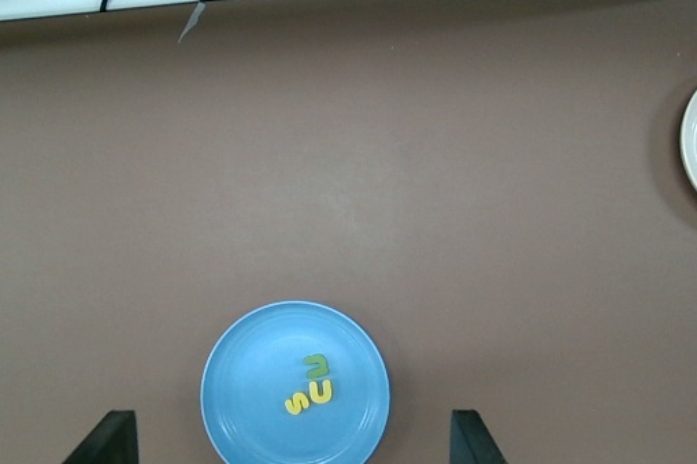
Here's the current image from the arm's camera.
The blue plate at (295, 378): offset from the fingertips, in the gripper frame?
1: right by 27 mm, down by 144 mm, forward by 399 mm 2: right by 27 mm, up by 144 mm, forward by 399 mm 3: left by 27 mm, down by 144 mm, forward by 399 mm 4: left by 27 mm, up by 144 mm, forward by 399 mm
3
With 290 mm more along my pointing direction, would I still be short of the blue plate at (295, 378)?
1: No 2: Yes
2
